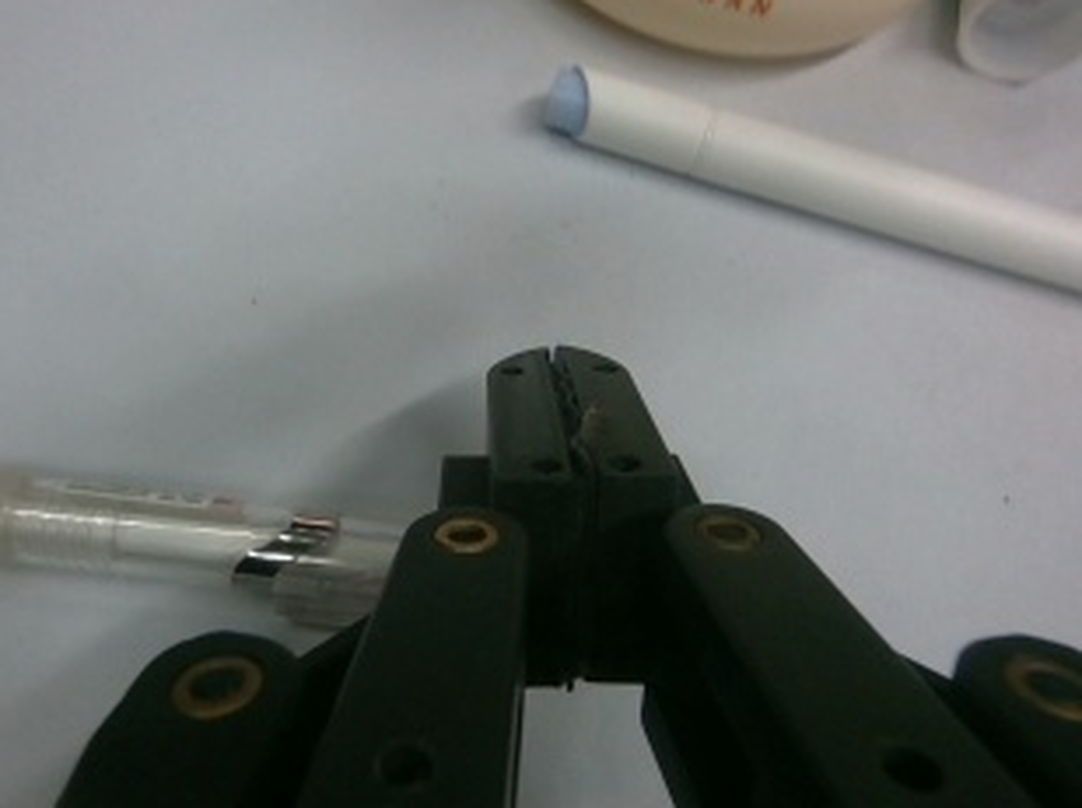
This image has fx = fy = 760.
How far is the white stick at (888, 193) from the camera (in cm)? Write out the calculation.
Physical size ≈ 1.3 cm
Edge pixels: (877, 232), (898, 161)
Size in the image = √((898 − 877)² + (232 − 161)²) = 74 px
Distance = focal length × physical size ÷ size in the image = 760 × 1.3 ÷ 74 = 13.4 cm
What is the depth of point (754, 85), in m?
0.154
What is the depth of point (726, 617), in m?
0.060
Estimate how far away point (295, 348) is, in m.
0.123
